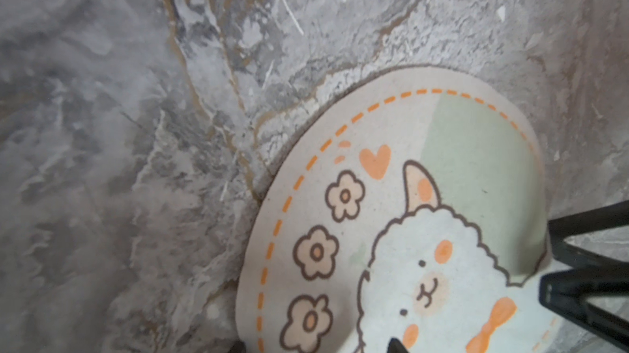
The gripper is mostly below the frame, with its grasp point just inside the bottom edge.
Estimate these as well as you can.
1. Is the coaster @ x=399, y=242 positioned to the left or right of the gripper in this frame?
right
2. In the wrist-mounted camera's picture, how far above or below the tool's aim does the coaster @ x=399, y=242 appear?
up by 2.1 cm
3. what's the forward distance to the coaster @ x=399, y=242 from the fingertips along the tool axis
~3.3 cm
